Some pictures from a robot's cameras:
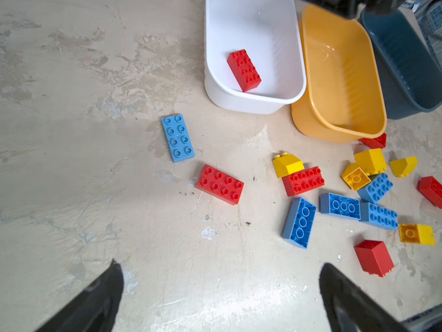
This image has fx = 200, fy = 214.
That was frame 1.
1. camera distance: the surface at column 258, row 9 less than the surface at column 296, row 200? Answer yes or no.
No.
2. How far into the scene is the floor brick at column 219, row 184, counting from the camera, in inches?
Approximately 11.1 inches.
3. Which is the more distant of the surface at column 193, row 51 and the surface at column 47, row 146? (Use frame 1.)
The surface at column 193, row 51.
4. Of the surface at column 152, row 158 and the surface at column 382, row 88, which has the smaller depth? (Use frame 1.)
The surface at column 152, row 158.
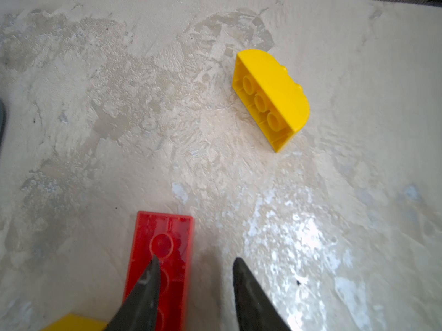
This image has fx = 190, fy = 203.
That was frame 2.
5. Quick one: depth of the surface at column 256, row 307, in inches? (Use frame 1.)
Approximately 11.0 inches.
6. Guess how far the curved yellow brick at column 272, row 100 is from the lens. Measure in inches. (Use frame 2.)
Approximately 4.5 inches.
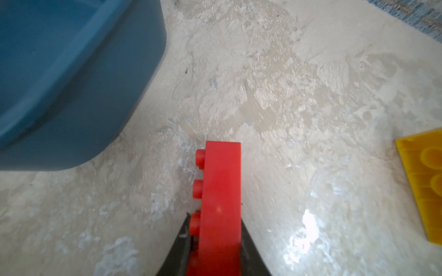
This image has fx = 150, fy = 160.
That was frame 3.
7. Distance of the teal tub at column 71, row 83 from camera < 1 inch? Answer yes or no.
No.
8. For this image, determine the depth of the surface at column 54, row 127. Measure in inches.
Approximately 2.6 inches.
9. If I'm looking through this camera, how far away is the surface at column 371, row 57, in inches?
Approximately 5.5 inches.
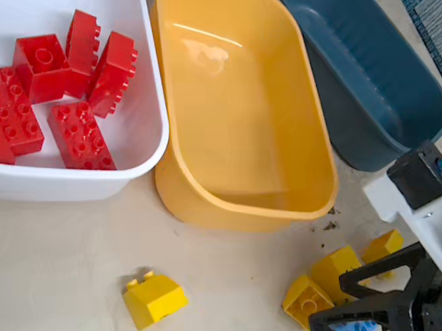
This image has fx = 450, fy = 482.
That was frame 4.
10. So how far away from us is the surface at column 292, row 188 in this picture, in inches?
Approximately 17.7 inches.
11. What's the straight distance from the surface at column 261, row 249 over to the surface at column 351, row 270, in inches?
Approximately 3.2 inches.
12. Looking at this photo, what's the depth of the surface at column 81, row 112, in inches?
Approximately 13.9 inches.
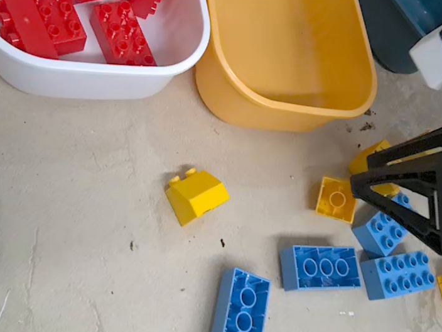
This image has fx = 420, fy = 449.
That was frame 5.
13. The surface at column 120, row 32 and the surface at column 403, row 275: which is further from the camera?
The surface at column 403, row 275.
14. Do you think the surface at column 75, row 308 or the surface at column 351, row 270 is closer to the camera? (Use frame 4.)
The surface at column 75, row 308.
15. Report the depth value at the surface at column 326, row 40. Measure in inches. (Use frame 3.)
Approximately 5.7 inches.
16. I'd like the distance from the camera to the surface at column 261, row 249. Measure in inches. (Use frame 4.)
Approximately 16.4 inches.
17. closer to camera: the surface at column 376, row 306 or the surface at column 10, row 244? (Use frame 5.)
The surface at column 10, row 244.
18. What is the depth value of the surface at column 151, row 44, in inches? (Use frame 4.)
Approximately 14.6 inches.
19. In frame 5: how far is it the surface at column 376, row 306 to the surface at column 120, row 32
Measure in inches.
Approximately 12.3 inches.
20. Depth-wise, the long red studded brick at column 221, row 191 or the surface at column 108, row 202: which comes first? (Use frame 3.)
The long red studded brick at column 221, row 191.
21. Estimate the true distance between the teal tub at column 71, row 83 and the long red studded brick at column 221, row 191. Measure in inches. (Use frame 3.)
Approximately 3.1 inches.
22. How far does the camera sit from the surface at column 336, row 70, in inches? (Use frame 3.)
Approximately 5.4 inches.
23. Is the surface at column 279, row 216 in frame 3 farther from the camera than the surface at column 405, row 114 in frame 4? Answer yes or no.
No.
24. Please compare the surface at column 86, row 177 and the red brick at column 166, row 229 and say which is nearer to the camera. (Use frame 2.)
The red brick at column 166, row 229.
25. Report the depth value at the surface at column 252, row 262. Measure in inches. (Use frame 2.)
Approximately 4.7 inches.
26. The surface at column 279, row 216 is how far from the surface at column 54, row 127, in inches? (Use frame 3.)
Approximately 5.1 inches.
